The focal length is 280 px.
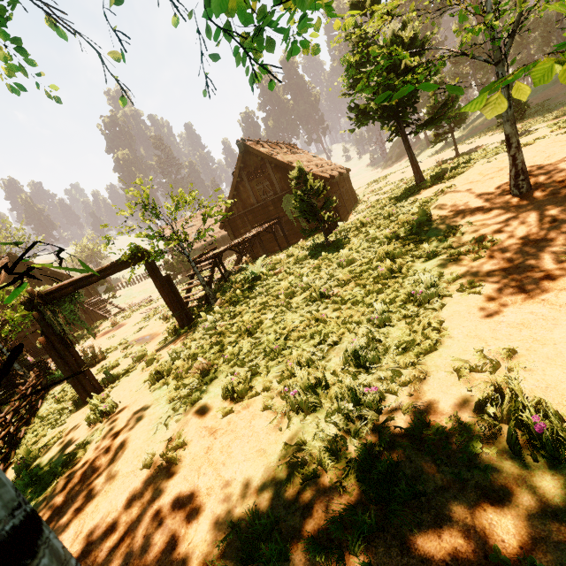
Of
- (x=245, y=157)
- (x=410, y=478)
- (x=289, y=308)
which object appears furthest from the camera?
(x=245, y=157)

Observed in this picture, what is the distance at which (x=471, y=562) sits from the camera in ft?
6.96

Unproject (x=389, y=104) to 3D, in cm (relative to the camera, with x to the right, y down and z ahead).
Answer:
(427, -713, 1133)

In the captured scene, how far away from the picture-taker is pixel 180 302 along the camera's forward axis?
36.4 ft

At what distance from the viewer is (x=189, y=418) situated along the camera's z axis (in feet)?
17.2

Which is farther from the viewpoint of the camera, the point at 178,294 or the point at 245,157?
the point at 245,157

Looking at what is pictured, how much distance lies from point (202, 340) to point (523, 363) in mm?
7277

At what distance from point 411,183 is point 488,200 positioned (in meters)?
10.9

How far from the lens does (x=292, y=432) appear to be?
3.99 m

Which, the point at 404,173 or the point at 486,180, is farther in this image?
the point at 404,173

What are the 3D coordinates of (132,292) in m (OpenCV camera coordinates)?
(-23.18, 1.43, 43.50)

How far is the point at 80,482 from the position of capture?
198 inches

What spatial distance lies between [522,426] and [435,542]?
137 centimetres

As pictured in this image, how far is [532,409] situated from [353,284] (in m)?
5.14

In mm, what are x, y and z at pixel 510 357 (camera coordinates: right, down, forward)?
(2923, 959, 3633)

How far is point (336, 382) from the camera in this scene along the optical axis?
454 centimetres

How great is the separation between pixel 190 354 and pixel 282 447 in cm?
455

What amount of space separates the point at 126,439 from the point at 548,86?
43576 millimetres

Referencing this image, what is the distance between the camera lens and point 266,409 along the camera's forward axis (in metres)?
4.66

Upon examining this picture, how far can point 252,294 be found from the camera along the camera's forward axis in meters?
10.5

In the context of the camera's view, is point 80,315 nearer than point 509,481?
No

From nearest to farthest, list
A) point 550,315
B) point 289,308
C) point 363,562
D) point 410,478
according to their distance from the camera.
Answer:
point 363,562
point 410,478
point 550,315
point 289,308

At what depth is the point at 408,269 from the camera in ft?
23.9
